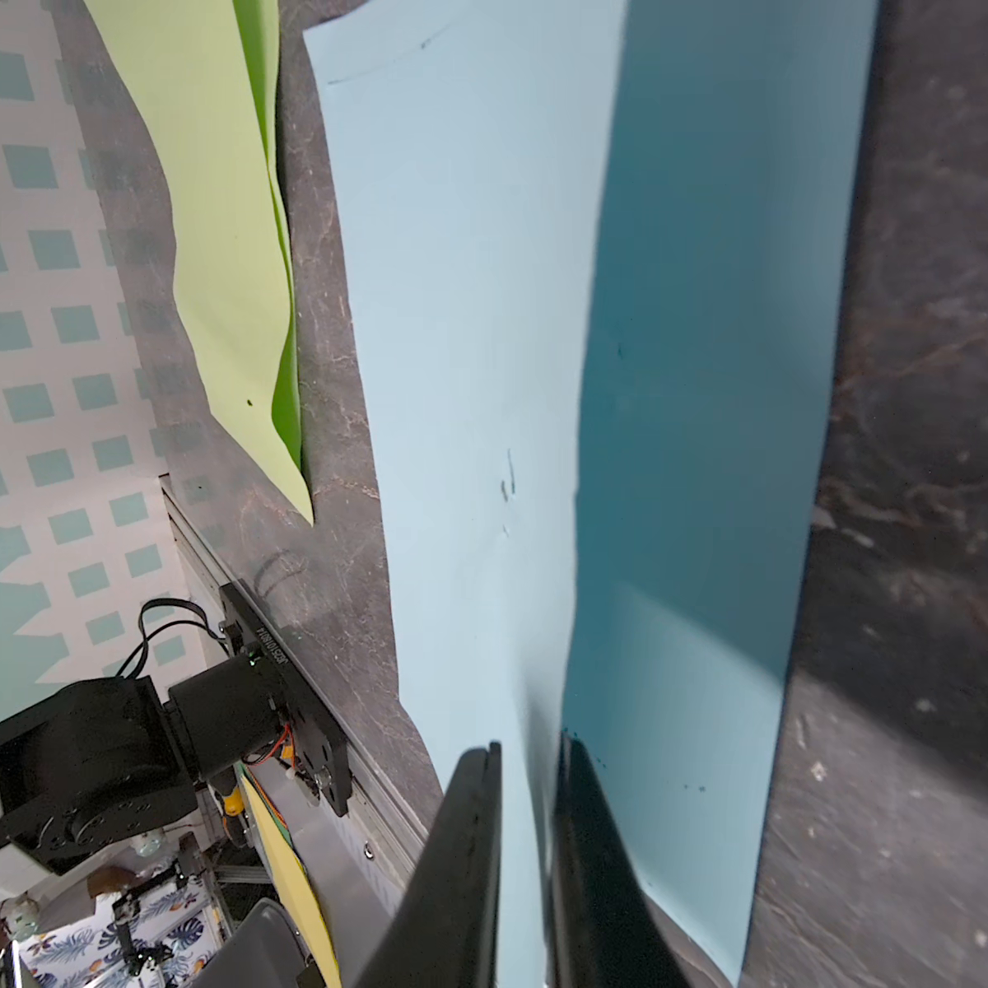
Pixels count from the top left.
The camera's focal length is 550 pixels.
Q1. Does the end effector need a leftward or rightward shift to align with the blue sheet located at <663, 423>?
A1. right

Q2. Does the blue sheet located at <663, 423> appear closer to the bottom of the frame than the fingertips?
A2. no

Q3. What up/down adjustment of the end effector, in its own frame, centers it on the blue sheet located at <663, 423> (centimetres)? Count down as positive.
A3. -4.8

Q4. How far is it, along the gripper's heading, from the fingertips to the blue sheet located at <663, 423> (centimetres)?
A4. 3.9

